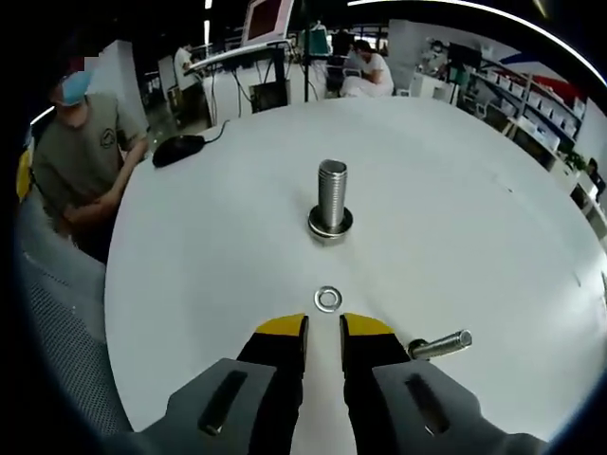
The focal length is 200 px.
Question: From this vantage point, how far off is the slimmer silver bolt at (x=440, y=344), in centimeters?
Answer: 6.9cm

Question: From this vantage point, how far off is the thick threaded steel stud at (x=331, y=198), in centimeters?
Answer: 13.4cm

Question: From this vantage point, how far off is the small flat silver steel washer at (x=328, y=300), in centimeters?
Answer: 13.3cm

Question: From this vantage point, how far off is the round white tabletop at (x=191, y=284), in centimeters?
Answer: 13.7cm

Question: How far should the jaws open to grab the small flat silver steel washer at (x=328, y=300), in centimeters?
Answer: 2.0cm

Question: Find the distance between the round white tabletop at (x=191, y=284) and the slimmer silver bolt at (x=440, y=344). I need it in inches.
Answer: 7.0in

